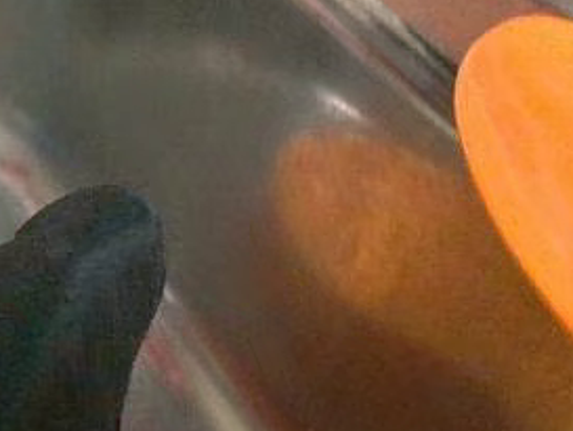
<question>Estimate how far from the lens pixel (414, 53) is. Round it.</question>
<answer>Approximately 27 cm.</answer>
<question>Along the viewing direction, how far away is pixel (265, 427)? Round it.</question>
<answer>Pixel (265, 427) sits about 31 cm away.</answer>
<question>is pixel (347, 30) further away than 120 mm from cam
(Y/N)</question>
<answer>Y</answer>
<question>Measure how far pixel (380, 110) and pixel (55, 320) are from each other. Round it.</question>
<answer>Best guess: 19 cm.</answer>
